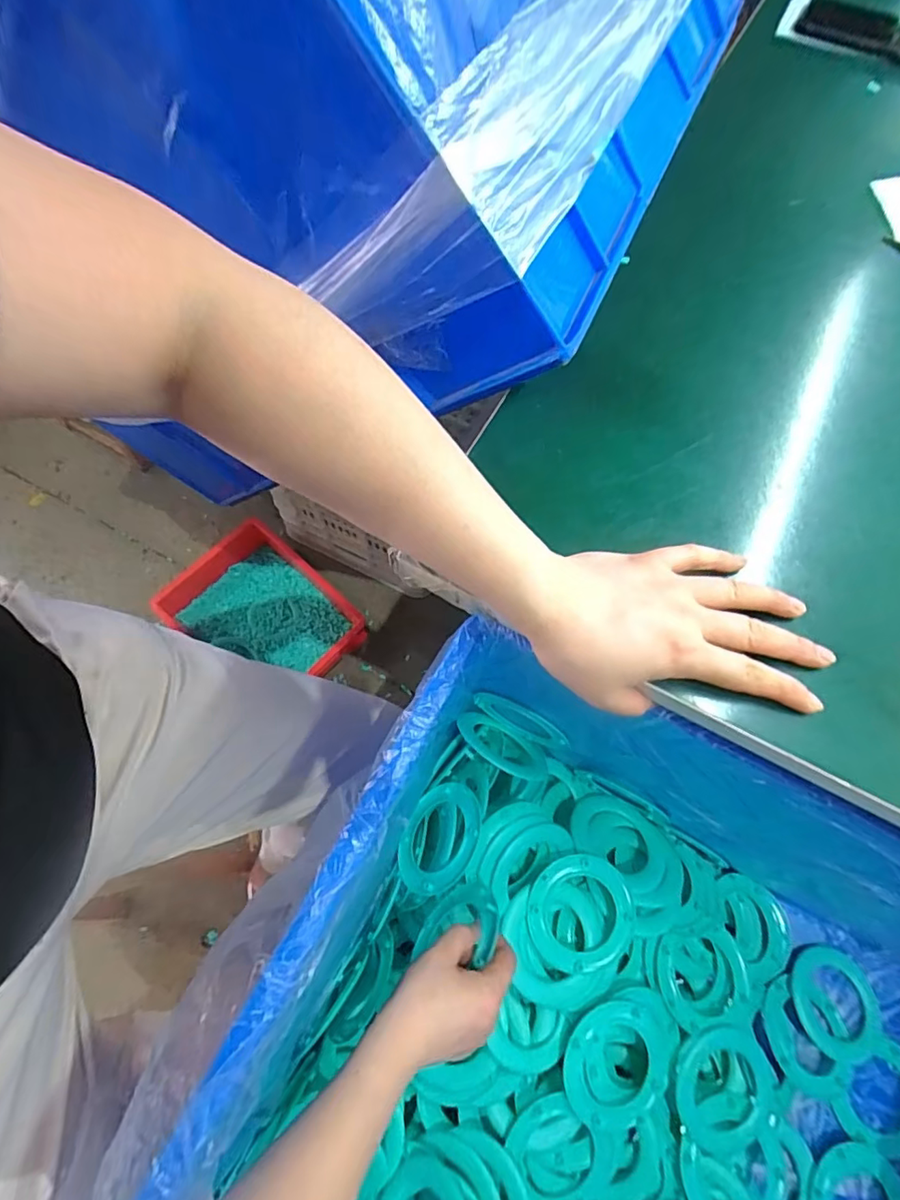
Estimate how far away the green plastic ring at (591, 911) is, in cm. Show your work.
Edges: (577, 853), (576, 973)
Physical size ≈ 12.1 cm
Apparent size = √((577 − 576)² + (973 − 853)²) = 120 px
Focal length ≈ 540 px
Depth = focal length × physical size ÷ apparent size = 540 × 12.1 ÷ 120 = 54.5 cm
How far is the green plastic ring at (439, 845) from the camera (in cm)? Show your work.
Edges: (461, 783), (416, 895)
Physical size ≈ 11.9 cm
Apparent size = √((461 − 416)² + (895 − 783)²) = 121 px
Depth = focal length × physical size ÷ apparent size = 540 × 11.9 ÷ 121 = 53.1 cm
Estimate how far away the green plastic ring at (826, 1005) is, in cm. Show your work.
Edges: (810, 946), (857, 1063)
Physical size ≈ 14.2 cm
Apparent size = √((857 − 810)² + (1063 − 946)²) = 126 px
Depth = focal length × physical size ÷ apparent size = 540 × 14.2 ÷ 126 = 60.9 cm
